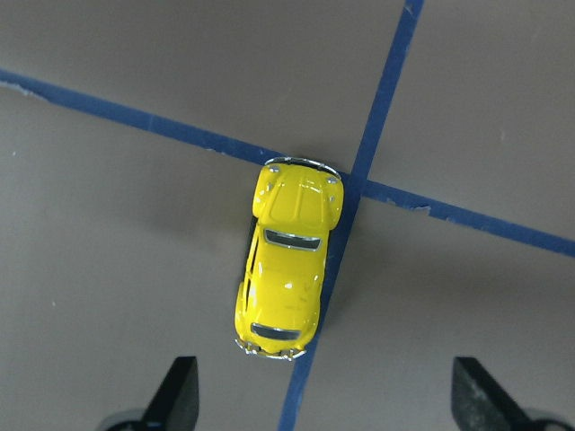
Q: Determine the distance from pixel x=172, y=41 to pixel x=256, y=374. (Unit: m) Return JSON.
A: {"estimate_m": 0.185}
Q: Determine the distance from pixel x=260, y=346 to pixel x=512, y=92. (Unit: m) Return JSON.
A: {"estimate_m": 0.188}
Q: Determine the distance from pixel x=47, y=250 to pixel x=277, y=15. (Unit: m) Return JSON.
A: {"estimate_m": 0.173}
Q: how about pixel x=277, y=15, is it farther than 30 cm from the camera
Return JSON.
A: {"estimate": false}
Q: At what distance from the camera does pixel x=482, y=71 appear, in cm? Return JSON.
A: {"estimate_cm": 22.0}
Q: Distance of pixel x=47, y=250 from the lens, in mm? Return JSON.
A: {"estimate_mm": 221}
